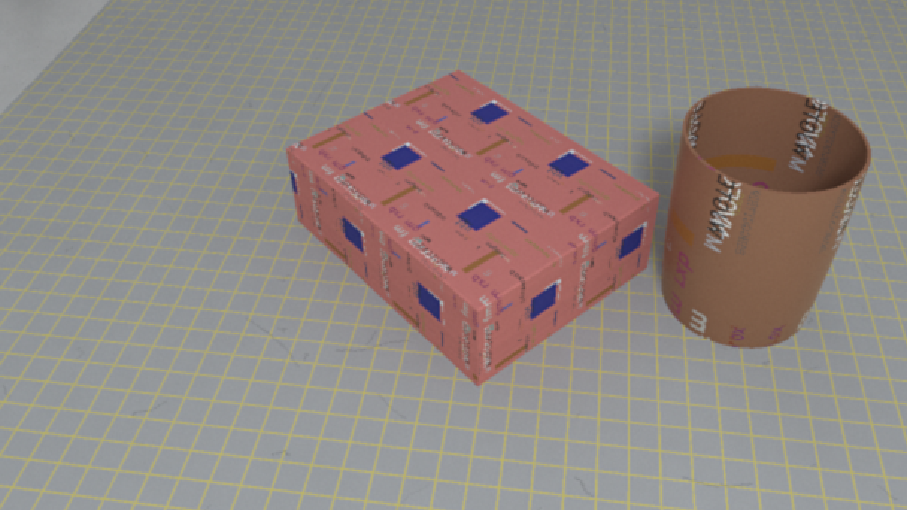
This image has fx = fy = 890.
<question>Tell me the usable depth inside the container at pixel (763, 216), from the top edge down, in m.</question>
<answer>about 0.09 m</answer>
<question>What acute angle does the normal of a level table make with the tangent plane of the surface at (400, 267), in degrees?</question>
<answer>about 0 degrees</answer>
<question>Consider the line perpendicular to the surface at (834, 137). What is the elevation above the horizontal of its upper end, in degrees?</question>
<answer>about 0 degrees</answer>
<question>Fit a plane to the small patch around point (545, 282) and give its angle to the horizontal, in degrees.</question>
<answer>about 90 degrees</answer>
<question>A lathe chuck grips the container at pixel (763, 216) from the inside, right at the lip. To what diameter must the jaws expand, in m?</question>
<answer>about 0.07 m</answer>
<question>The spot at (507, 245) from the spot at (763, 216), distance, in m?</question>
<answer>about 0.11 m</answer>
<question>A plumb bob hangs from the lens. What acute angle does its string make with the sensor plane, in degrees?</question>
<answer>about 44 degrees</answer>
